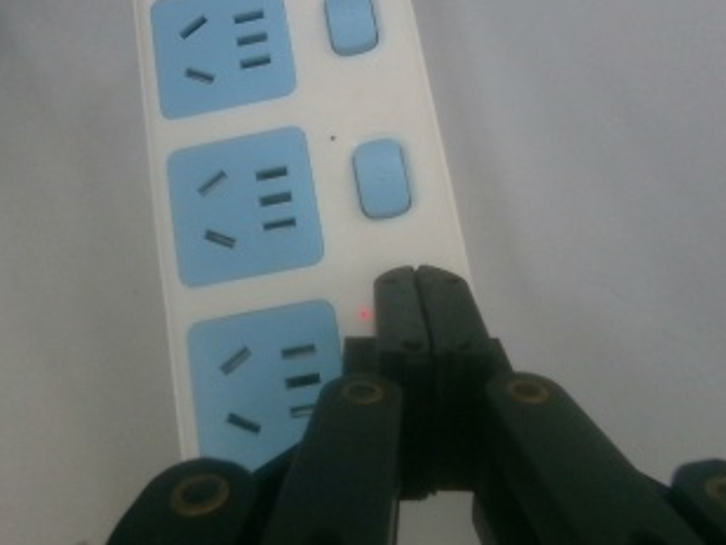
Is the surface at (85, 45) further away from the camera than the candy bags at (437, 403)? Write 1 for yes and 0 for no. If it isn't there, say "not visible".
not visible
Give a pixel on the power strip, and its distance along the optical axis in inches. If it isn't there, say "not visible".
(229, 205), 4.7 in
